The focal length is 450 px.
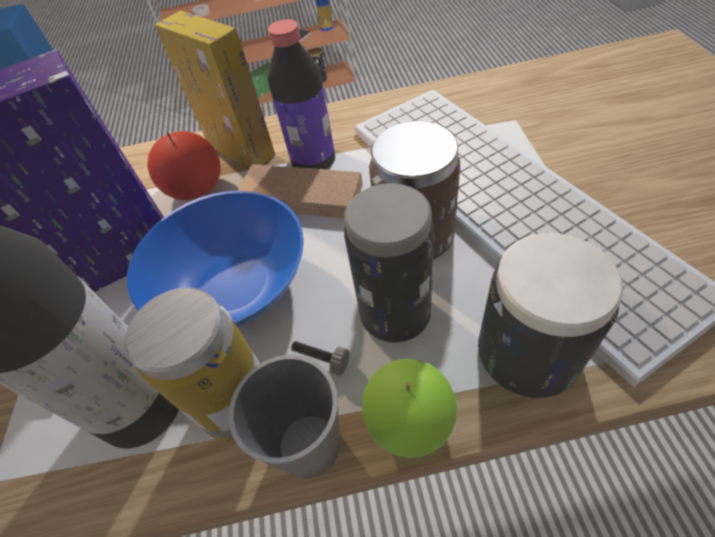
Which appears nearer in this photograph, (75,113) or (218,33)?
(75,113)

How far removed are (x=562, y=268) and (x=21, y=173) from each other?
431mm

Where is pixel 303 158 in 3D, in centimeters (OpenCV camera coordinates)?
(-6.6, -13.4, 55.1)

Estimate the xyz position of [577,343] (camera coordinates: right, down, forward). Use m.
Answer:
(0.143, 0.048, 0.293)

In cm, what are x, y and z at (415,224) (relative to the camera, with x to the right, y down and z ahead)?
(4.0, -3.1, 31.2)

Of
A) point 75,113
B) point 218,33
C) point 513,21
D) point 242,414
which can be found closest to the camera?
point 242,414

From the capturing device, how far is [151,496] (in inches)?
14.01

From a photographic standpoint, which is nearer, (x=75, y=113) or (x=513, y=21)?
(x=75, y=113)

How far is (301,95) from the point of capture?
1.590ft

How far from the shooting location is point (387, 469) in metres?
0.349

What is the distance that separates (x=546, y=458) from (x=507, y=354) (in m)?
0.934

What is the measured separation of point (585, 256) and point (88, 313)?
1.088 feet

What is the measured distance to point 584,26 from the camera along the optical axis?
230.9 centimetres

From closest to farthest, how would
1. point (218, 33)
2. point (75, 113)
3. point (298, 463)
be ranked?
1. point (298, 463)
2. point (75, 113)
3. point (218, 33)

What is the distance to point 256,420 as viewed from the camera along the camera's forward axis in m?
0.329

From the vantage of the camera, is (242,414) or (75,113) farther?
(75,113)

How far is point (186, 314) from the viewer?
0.954 ft

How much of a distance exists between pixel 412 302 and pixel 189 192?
1.030ft

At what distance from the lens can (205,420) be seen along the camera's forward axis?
0.328 m

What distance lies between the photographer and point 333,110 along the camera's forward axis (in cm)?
65.0

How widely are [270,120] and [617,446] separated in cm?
109.4

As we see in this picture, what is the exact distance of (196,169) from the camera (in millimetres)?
514

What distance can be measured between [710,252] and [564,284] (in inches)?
9.74
